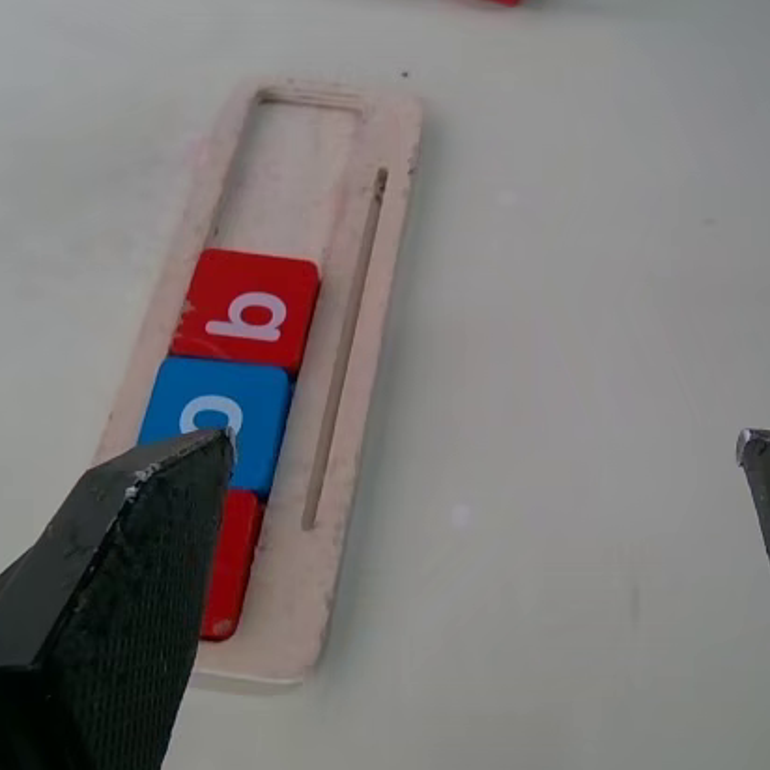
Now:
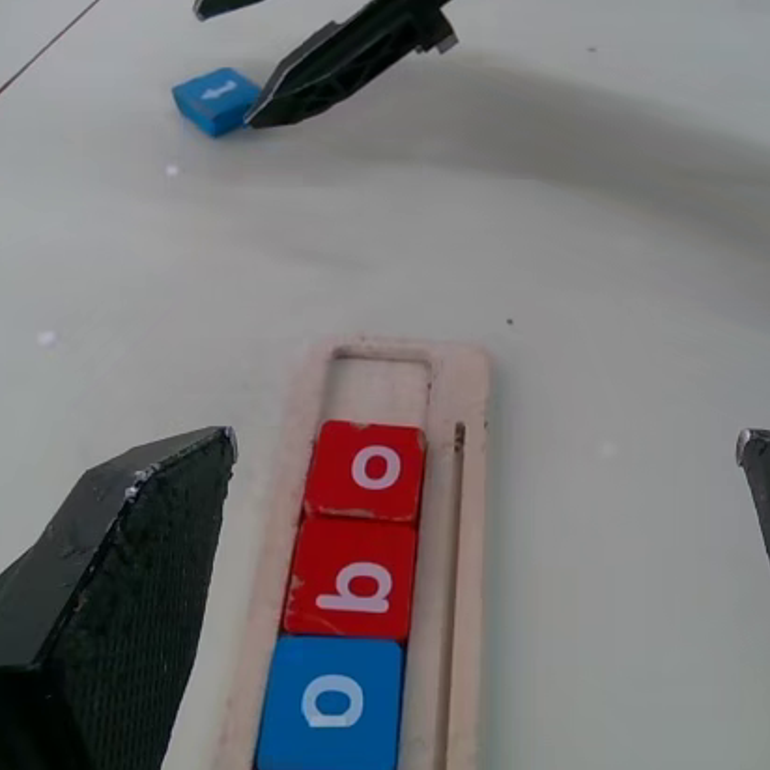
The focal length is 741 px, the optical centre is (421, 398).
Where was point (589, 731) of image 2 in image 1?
[474, 454]
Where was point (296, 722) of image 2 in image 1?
hidden
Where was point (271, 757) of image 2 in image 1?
hidden
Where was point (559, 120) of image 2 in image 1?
out of view
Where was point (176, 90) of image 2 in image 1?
out of view
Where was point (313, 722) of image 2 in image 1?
hidden
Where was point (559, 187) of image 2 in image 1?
out of view
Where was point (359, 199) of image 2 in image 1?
out of view
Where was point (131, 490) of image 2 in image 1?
on the gripper
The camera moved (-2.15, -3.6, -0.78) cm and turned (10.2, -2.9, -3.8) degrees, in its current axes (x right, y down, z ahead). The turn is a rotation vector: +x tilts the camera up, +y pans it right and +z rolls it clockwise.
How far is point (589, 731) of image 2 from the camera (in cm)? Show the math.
In image 1: (474, 454)
Lens distortion: small
Without the rotation = (474, 454) rotated by (-10.2, 2.9, 3.8) degrees = (506, 595)
Shift in y = 595 - 731 = -136 px
Pixels from centre = 595 - 398 = 197 px
Depth = (focal length · move down - pixels from centre · move ahead) / shift = (741 · (-3.6) - 197 · (-0.78)) / (-136) = (-2667.6 - (-153.66)) / (-136) = -2513.94 / (-136) = 18.5 cm
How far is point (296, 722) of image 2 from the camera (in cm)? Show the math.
In image 1: hidden, so can't triangulate
Depth ≈ 16.9 cm
